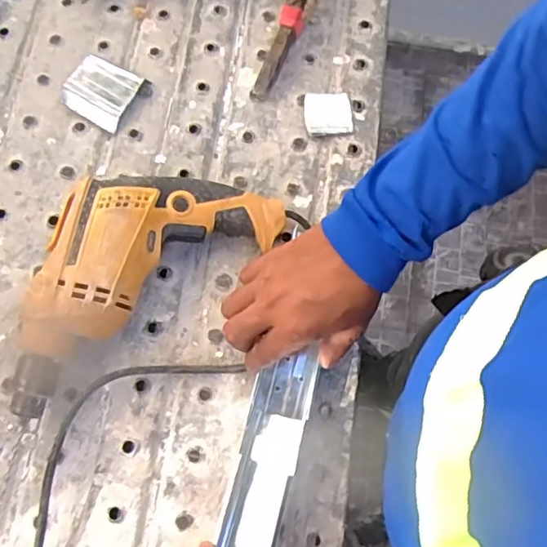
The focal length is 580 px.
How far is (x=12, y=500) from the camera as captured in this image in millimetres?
458

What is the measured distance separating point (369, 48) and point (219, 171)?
210 millimetres

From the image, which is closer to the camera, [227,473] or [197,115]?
[227,473]

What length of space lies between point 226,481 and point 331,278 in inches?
7.38

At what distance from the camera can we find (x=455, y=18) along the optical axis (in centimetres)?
154.9

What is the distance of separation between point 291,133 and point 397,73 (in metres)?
1.22

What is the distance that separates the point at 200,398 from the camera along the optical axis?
19.03 inches

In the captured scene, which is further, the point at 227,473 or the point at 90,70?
the point at 90,70

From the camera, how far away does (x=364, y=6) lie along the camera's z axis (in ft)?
2.03

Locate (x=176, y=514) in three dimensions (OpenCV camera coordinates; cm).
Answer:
(-7.5, 18.8, 45.5)

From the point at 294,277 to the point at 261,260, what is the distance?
0.04 meters

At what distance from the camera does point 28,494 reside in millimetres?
459

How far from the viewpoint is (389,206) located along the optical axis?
1.267 feet

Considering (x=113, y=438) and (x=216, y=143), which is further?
(x=216, y=143)

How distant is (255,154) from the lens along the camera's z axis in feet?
1.81

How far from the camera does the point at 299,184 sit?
0.55m

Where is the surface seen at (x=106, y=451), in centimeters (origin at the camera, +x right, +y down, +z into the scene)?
(-13.4, 14.3, 46.8)

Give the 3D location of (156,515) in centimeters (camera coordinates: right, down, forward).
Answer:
(-9.1, 18.9, 45.5)

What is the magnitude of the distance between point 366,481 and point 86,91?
1044mm

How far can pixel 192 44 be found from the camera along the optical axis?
59.5cm

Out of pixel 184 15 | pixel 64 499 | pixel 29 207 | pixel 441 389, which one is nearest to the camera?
pixel 441 389

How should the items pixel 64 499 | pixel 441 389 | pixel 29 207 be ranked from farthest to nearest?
1. pixel 29 207
2. pixel 64 499
3. pixel 441 389

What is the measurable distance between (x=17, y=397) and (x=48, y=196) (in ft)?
0.63
